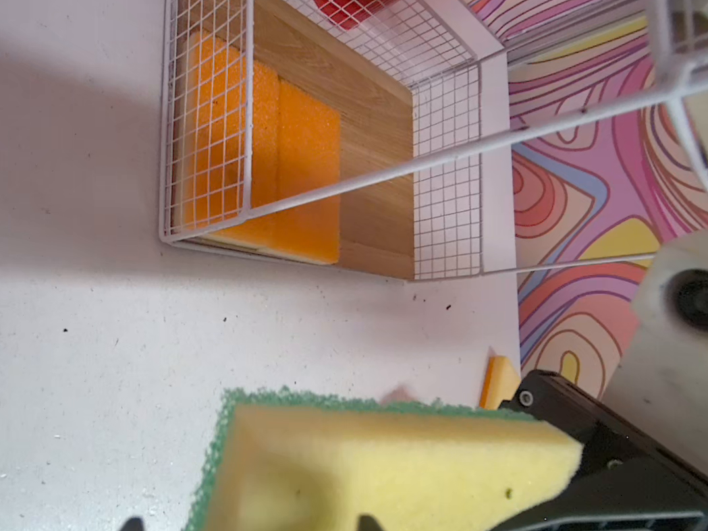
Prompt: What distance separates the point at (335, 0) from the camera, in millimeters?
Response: 416 millimeters

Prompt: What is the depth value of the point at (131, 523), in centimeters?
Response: 8.2 centimeters

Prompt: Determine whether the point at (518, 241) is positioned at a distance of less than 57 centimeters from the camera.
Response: no

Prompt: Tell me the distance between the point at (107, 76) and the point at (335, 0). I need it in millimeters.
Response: 238 millimeters

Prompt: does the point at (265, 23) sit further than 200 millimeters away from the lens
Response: yes

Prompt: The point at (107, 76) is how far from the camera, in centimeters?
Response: 24.7 centimeters

